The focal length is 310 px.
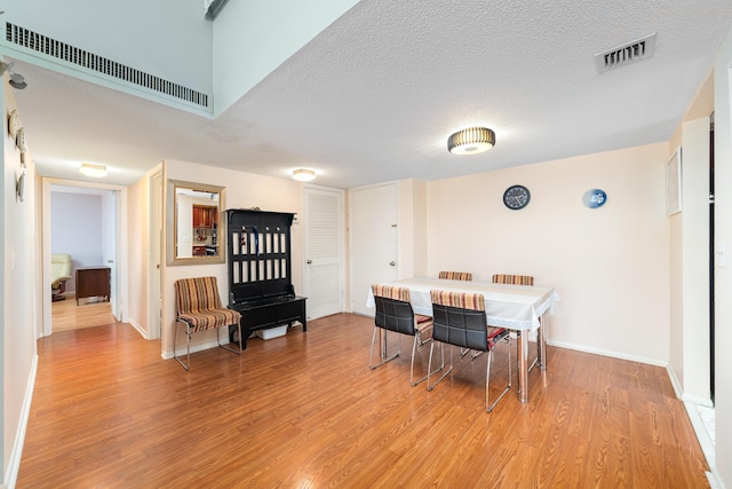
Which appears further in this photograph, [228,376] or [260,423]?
[228,376]

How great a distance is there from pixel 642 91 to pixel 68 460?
4.28 m

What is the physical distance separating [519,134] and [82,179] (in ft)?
18.9

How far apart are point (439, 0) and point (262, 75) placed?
3.57 feet

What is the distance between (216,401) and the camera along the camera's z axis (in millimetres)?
2533

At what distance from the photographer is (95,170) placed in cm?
367

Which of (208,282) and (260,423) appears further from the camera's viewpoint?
(208,282)

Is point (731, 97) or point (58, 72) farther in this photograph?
point (58, 72)

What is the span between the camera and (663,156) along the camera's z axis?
3.05 m

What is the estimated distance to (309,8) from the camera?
4.91 feet

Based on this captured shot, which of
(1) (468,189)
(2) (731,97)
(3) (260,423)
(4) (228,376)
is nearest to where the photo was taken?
(2) (731,97)

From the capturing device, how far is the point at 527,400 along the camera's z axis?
248 centimetres

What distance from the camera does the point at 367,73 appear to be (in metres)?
1.76

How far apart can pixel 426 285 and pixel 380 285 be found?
570 millimetres

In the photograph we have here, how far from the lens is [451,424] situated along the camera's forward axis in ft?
7.20

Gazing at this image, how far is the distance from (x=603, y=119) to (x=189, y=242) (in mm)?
4339

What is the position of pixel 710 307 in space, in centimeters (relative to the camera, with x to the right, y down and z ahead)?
(263, 48, 235)

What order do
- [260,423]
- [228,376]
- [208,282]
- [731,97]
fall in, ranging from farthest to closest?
[208,282], [228,376], [260,423], [731,97]

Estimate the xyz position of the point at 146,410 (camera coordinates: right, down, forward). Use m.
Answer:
(-1.71, 1.29, 2.39)

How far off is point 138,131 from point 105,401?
2.26 meters

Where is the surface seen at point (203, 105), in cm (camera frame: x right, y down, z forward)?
(-122, -104, 230)

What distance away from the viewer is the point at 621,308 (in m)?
3.31

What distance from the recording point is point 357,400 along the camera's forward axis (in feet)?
8.30
